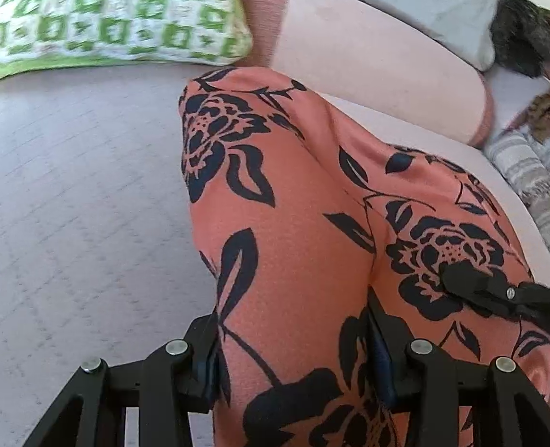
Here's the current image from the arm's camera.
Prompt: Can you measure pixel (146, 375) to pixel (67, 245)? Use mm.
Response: They're about 178 millimeters apart.

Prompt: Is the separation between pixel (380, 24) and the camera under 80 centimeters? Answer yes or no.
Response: yes

